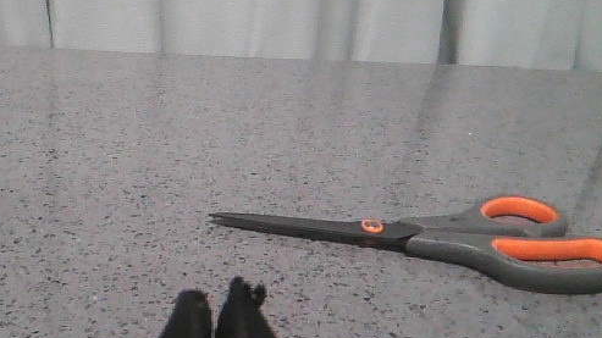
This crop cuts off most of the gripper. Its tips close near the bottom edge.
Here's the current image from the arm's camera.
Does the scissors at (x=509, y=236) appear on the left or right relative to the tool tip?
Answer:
Going by the photo, right.
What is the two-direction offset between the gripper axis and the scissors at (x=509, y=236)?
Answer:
It's 16 centimetres to the right and 7 centimetres down in the gripper's frame.
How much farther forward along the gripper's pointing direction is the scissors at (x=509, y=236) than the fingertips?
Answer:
18 centimetres in the pointing direction.
